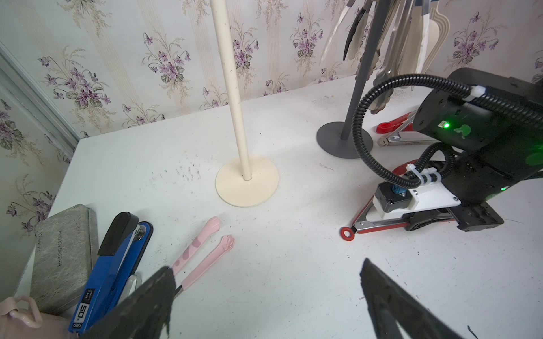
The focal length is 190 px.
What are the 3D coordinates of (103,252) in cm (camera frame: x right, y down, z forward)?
(-24.0, 11.7, 27.7)

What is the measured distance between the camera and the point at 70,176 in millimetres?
446

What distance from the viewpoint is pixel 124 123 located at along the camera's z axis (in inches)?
22.68

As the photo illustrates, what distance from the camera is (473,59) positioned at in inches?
24.07

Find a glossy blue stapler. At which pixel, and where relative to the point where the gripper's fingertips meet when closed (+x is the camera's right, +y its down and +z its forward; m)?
(117,264), offset (-0.223, 0.084, 0.186)

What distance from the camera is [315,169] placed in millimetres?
434

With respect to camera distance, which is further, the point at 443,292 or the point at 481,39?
the point at 481,39

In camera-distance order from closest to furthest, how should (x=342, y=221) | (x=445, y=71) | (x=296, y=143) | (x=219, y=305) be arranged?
1. (x=219, y=305)
2. (x=342, y=221)
3. (x=296, y=143)
4. (x=445, y=71)

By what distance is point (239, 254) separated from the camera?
319 millimetres

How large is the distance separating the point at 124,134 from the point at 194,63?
0.914 feet

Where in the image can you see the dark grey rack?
(354,99)

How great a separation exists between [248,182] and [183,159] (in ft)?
0.594

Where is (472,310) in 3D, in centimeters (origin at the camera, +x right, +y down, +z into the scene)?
(27.9, 18.3, 26.0)

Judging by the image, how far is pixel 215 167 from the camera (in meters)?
0.451

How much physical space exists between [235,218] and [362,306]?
23.6 centimetres

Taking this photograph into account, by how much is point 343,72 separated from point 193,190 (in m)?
0.720

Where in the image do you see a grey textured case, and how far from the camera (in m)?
(61, 258), 0.288 m

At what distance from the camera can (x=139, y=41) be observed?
0.479m

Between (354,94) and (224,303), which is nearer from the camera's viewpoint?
(224,303)

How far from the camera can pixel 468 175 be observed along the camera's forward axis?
218 millimetres
